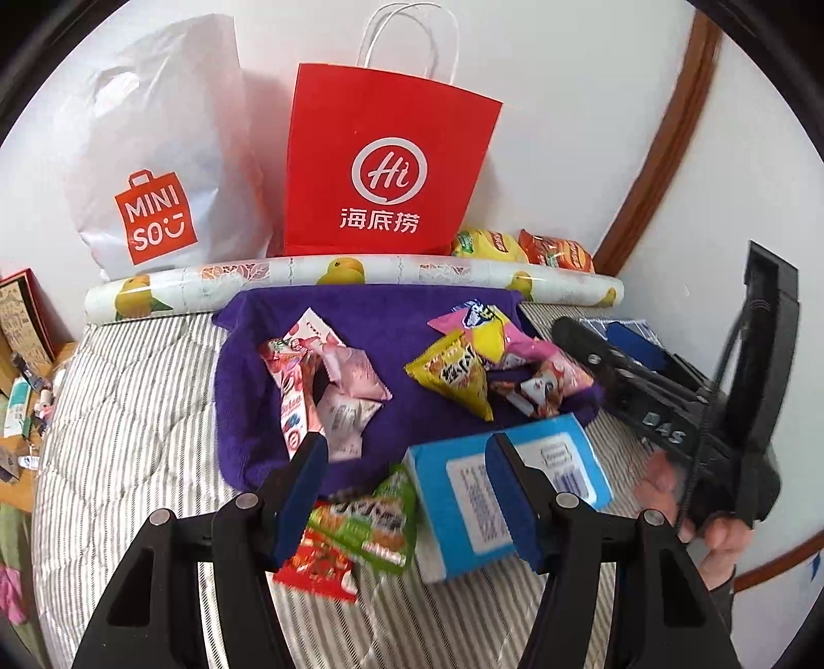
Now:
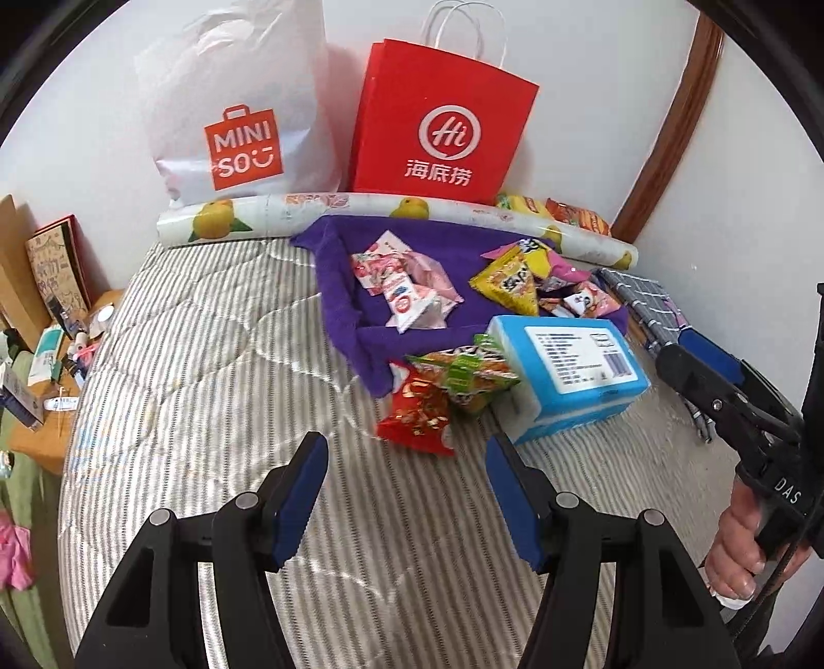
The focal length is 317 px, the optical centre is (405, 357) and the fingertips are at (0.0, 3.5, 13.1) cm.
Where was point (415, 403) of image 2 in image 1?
[310, 552]
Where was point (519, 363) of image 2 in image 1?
[429, 518]
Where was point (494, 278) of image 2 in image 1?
[432, 366]
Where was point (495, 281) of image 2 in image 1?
[433, 370]
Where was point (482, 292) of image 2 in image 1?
[419, 381]
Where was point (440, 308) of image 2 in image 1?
[358, 417]
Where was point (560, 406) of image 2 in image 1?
[476, 567]
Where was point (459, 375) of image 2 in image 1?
[345, 545]
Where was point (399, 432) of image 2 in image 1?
[296, 578]
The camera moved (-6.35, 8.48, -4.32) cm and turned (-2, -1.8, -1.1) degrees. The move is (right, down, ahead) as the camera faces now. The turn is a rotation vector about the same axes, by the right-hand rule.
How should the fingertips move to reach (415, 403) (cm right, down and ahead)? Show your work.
Same point in image 1: (310, 552)
Lens distortion: too large to triangulate
Depth ≈ 21.6 cm
Right of the camera = (x - centre x) * depth / focal length = (415 - 405) * 21.6 / 317 = 0.7 cm
Down from the camera = (y - centre y) * depth / focal length = (403 - 357) * 21.6 / 317 = 3.1 cm
From the fingertips = (right, down, depth) - fingertips = (0.7, 3.1, 21.6) - (0.0, 3.5, 13.1) = (0.7, -0.4, 8.5) cm
Is that point where the fingertips would close? no
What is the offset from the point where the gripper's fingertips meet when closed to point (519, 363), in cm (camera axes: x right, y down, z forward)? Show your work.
Same point in image 1: (429, 518)
Lens distortion: too large to triangulate
Depth ≈ 21.5 cm
Right of the camera ≈ 8.1 cm
Down from the camera ≈ 0.4 cm
From the fingertips = (right, down, depth) - fingertips = (8.1, 0.4, 21.5) - (0.0, 3.5, 13.1) = (8.1, -3.1, 8.4) cm
Is that point where the fingertips would close? no
